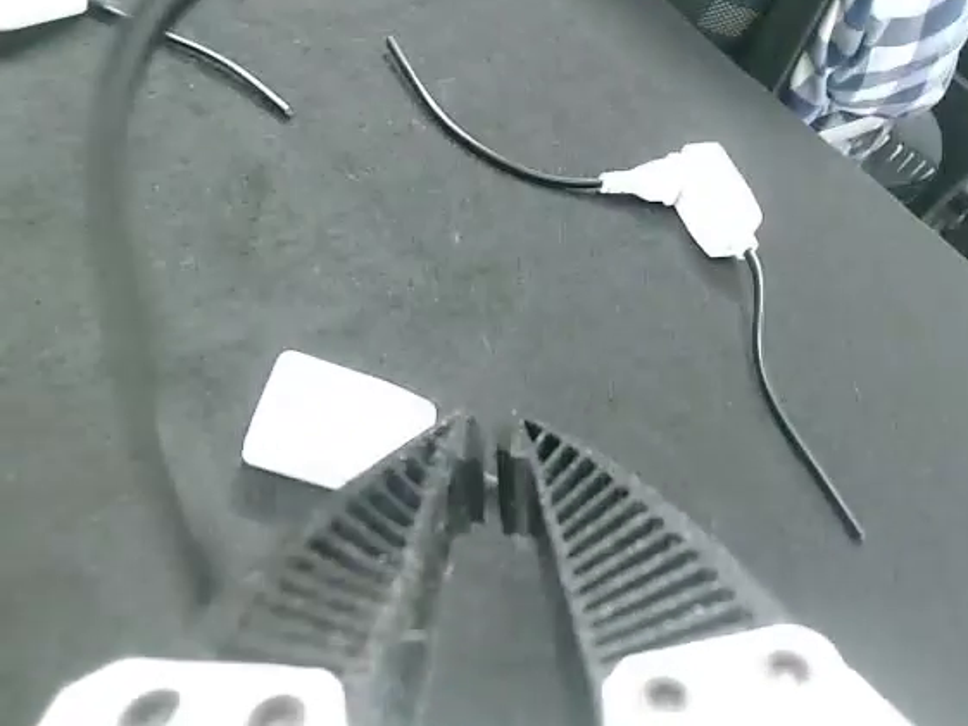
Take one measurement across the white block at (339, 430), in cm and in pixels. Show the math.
Physical size ≈ 3.8 cm
Edge pixels: (320, 487), (359, 373)
Apparent size = √((359 - 320)² + (487 - 373)²) = 120 px
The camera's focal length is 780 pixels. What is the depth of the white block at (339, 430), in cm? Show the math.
Depth = focal length × physical size / apparent size = 780 × 3.8 / 120 = 24.7 cm
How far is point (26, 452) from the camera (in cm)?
20.6
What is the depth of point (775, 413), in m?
0.318
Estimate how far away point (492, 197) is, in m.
0.329
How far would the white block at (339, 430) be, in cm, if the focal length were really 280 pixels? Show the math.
Depth = focal length × physical size / apparent size = 280 × 3.8 / 120 = 8.9 cm
